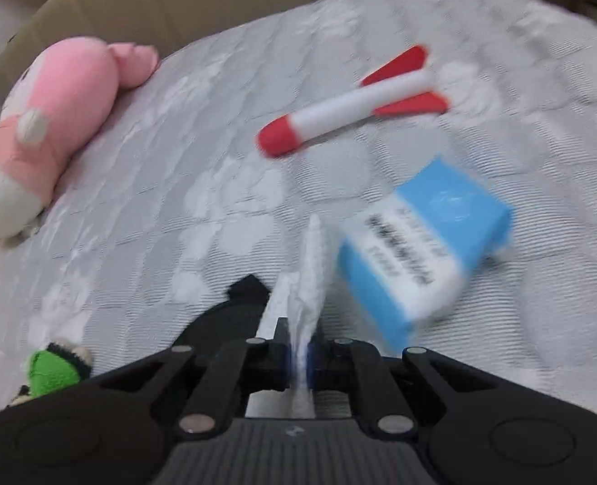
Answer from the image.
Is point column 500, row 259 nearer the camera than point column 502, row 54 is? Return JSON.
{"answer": true}

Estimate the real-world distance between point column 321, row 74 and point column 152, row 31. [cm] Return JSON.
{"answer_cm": 54.2}

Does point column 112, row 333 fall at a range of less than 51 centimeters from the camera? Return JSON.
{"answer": true}

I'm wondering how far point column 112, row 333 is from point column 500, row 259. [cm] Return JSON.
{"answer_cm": 31.1}

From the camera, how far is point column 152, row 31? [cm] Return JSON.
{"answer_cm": 63.4}

